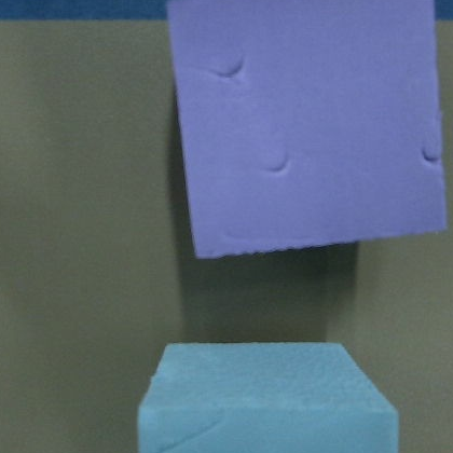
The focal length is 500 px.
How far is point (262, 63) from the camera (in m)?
0.11
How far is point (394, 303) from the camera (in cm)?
18.6
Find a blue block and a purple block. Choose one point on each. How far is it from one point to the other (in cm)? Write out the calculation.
Blue block: at (265, 400), depth ≈ 11.4 cm
Purple block: at (310, 114), depth ≈ 11.6 cm
Gap in the image plane ≈ 6.7 cm
Depth gap = 11.6 - 11.4 = 0.2 cm
Straight-line distance = √(gap in the image plane² + depth gap²) = √(6.7² + 0.2²) = 6.7 cm
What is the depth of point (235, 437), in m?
0.11
